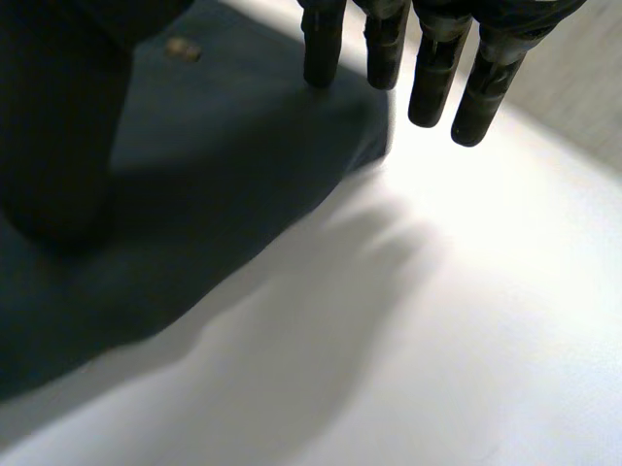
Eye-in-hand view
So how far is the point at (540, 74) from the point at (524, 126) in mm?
About 126 mm apart.
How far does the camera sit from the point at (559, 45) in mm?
The depth is 509 mm.
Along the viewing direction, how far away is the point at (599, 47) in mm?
Maybe 483 mm.
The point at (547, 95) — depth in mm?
The camera is 534 mm from the point at (547, 95).
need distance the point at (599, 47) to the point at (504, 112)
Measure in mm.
~142 mm
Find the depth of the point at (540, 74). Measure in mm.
I'd say 532 mm.
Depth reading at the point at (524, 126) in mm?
Roughly 468 mm from the viewpoint.
